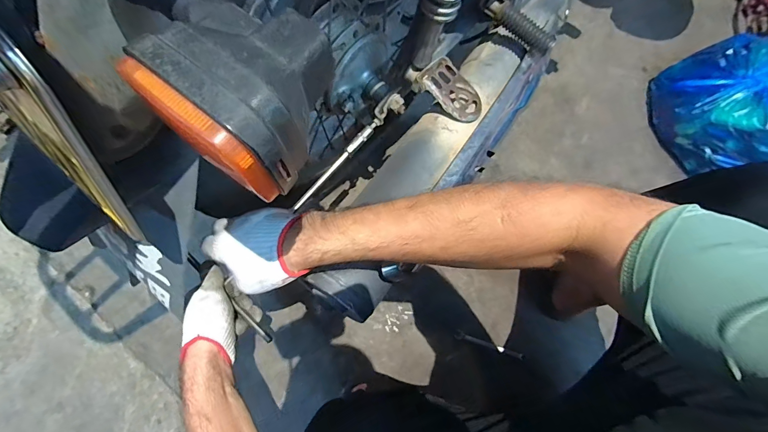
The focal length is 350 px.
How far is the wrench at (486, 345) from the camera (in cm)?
72.6
